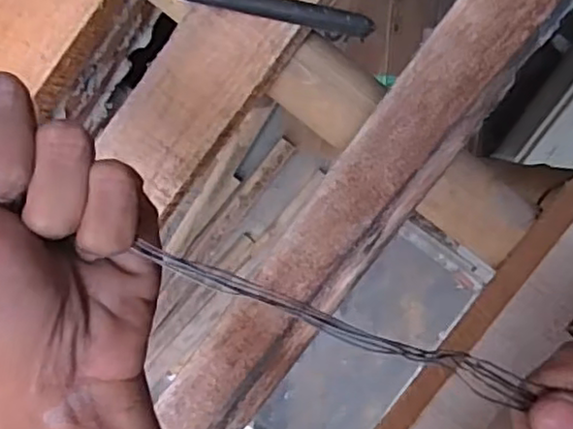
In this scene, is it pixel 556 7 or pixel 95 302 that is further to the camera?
pixel 556 7

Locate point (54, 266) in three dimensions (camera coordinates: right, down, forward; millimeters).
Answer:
(-68, 15, 202)

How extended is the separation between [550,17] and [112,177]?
0.282m

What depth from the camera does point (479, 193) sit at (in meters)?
0.430

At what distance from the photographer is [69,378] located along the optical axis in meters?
0.207

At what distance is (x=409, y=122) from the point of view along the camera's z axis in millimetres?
386

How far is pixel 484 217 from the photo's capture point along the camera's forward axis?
43.5 centimetres

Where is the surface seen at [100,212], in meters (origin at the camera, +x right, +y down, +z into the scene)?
(-0.055, -0.001, 0.203)

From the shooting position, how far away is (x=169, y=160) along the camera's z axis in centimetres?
39.4

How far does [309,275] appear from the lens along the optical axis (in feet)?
1.318

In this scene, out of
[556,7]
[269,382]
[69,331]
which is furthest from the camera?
[269,382]

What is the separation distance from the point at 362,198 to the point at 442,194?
0.070m

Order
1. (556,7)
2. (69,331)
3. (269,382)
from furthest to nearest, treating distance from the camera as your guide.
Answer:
(269,382) > (556,7) > (69,331)

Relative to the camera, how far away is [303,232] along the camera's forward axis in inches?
15.67

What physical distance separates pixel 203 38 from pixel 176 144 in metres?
0.063

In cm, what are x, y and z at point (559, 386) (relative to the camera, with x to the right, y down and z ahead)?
(8.1, 5.1, 19.7)

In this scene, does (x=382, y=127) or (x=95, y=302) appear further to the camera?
(x=382, y=127)

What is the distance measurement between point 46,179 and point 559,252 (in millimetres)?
295

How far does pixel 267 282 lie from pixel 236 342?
0.136ft

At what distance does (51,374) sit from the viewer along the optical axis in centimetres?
20.3

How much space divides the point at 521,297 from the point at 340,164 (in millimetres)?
131

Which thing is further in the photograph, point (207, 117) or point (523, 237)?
point (523, 237)

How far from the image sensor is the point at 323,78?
1.386 feet
